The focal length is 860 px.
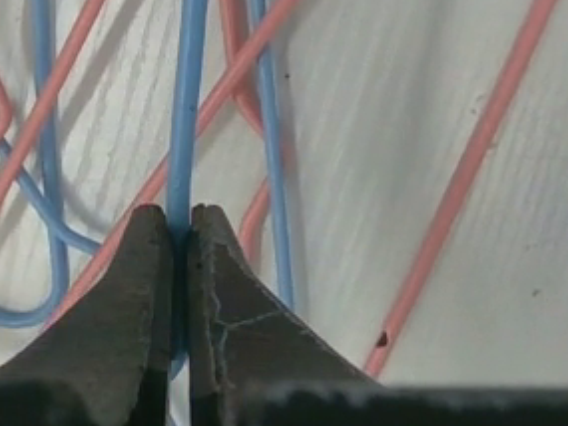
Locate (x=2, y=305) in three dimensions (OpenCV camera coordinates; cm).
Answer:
(-8.2, 2.7, 24.9)

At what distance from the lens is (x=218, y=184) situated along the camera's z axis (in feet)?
0.76

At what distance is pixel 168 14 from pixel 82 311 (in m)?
0.14

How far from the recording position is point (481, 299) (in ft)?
0.75

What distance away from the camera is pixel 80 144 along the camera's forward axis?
0.23 m

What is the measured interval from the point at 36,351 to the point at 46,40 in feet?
0.53

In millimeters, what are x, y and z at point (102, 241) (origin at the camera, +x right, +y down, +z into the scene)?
(-51, 8, 240)

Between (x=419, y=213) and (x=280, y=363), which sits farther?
(x=419, y=213)

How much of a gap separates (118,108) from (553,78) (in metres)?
0.11

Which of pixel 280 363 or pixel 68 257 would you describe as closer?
pixel 280 363

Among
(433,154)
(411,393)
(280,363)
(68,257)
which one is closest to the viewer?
(411,393)

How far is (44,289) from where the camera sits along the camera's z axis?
24.6 centimetres

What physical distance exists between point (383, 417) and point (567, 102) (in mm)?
194

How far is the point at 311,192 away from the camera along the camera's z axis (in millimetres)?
228

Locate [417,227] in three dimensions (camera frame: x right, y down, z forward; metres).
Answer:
(0.033, 0.003, 0.227)

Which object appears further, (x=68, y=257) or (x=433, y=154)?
(x=68, y=257)

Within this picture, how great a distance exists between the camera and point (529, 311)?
0.23 meters

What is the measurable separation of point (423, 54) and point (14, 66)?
0.11m

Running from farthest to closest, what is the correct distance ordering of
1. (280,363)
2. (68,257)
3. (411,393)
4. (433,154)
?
(68,257) > (433,154) > (280,363) > (411,393)

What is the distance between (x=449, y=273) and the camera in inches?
9.01

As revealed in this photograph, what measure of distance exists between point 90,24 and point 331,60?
6.5 centimetres

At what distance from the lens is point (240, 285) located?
105mm

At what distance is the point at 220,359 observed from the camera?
8.3cm
